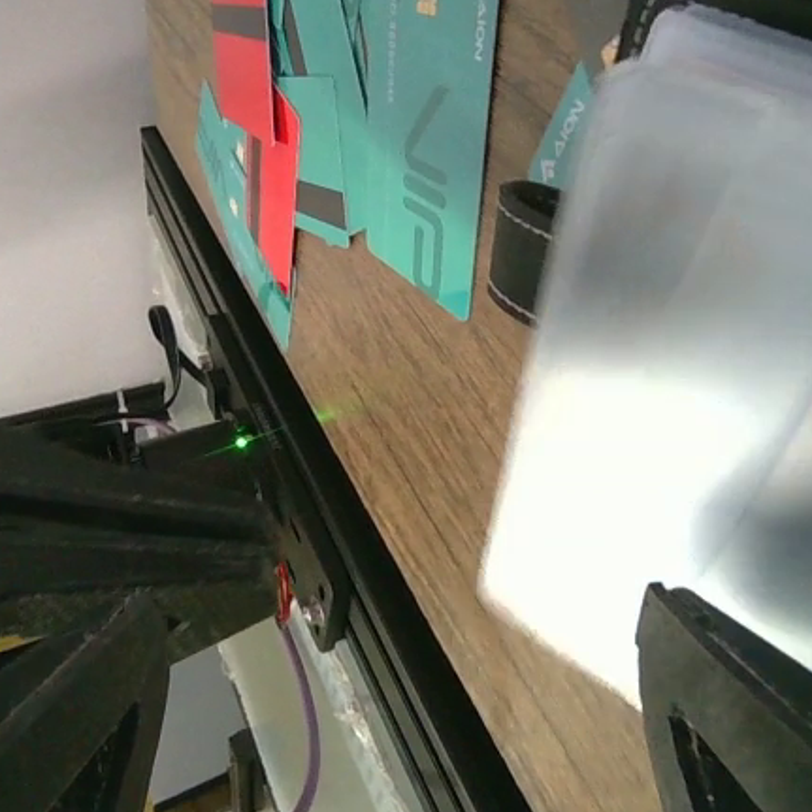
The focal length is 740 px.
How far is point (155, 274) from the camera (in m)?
0.632
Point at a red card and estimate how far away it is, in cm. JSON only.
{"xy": [236, 6], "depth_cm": 28.4}
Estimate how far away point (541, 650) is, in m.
0.194
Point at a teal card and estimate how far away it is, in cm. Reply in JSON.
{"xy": [551, 168], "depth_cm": 14.6}
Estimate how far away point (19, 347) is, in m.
0.664
